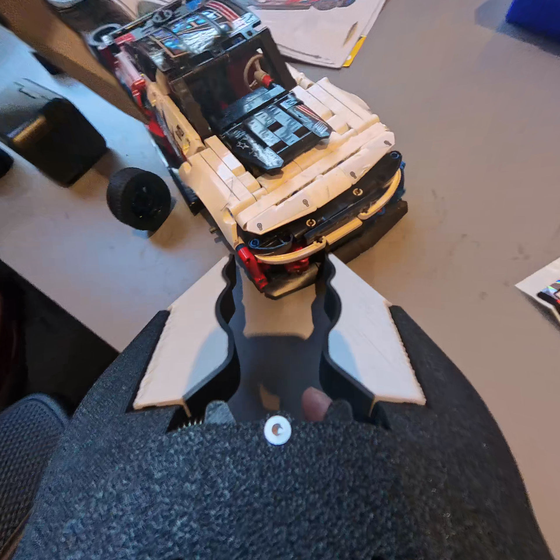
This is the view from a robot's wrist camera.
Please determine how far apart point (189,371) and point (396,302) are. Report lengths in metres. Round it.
It comes to 0.13 m.

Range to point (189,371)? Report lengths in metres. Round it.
I'd say 0.07 m.

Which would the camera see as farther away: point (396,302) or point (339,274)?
Point (396,302) lies farther out.

